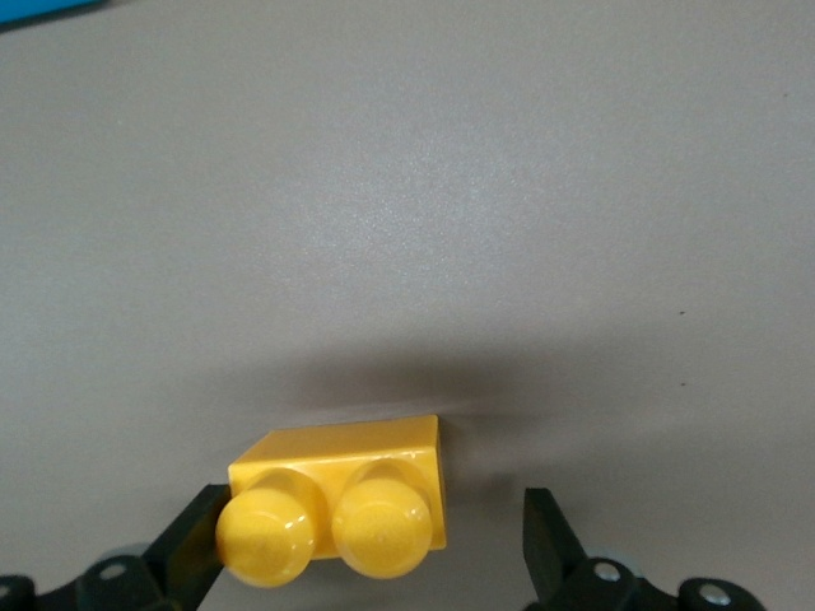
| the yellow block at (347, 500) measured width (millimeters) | 43 |
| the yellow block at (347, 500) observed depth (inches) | 5.3 |
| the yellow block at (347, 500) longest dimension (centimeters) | 6.2 |
